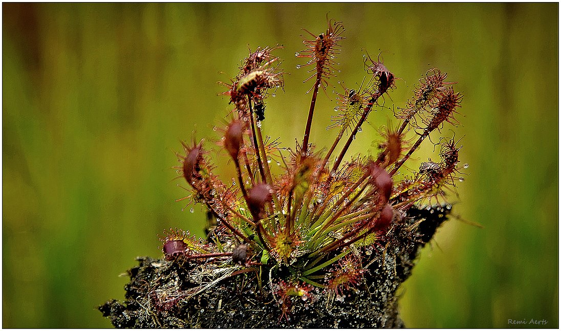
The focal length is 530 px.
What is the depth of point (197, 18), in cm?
17.6
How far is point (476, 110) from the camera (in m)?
0.182
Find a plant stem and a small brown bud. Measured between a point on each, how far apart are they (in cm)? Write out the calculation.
Plant stem: at (310, 111), depth ~ 13.2 cm
Small brown bud: at (233, 139), depth ~ 11.5 cm
Offset in the image plane ~ 1.9 cm
Depth offset = 13.2 - 11.5 = 1.7 cm
Total distance = sqrt(offset in the image plane**2 + depth offset**2) = sqrt(1.9**2 + 1.7**2) = 2.5 cm
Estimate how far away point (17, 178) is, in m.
0.176
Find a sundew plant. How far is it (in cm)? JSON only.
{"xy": [309, 183], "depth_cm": 12.4}
